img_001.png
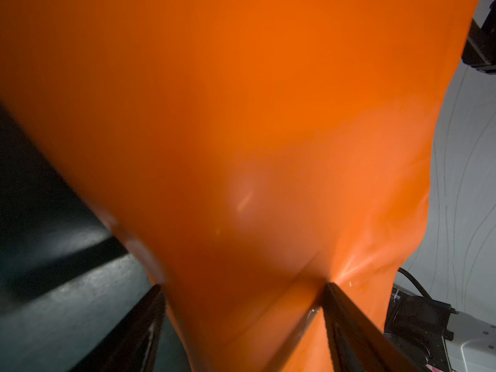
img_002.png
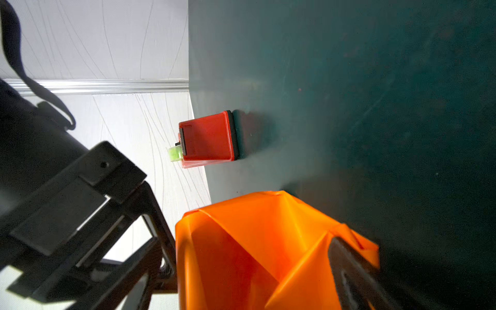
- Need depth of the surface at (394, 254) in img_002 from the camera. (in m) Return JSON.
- {"answer_m": 0.066}
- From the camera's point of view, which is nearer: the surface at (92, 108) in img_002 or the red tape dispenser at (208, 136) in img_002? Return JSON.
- {"answer": "red tape dispenser at (208, 136) in img_002"}
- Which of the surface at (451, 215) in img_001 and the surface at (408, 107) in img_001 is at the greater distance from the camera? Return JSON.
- {"answer": "surface at (451, 215) in img_001"}
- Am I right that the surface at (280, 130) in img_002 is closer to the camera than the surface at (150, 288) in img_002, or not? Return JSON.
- {"answer": false}
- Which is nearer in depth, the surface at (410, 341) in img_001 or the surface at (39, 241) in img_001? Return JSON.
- {"answer": "surface at (39, 241) in img_001"}
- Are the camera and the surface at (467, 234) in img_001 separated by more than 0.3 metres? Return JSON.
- {"answer": true}
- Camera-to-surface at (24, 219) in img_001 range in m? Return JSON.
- {"answer_m": 0.072}
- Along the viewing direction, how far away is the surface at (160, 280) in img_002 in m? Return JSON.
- {"answer_m": 0.119}
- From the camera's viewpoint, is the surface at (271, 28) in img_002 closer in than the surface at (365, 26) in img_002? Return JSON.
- {"answer": false}
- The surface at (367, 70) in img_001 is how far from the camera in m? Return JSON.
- {"answer_m": 0.060}
